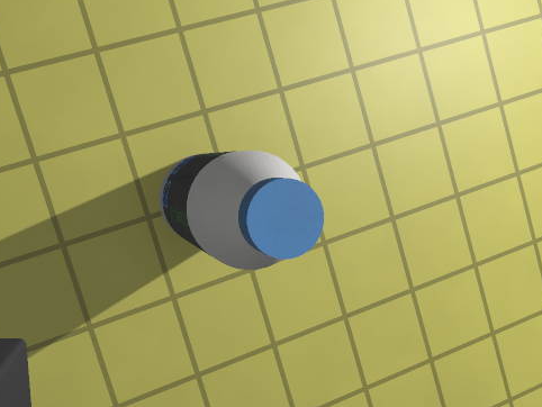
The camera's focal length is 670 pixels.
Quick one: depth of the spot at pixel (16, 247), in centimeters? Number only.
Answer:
36.9
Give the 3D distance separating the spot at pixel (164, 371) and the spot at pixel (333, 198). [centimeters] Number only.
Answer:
14.6
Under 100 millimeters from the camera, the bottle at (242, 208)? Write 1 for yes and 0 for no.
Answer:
0
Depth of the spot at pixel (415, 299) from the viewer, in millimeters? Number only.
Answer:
442
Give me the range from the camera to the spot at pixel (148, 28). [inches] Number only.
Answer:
15.1
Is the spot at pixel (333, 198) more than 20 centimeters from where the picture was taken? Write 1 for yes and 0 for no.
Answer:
1
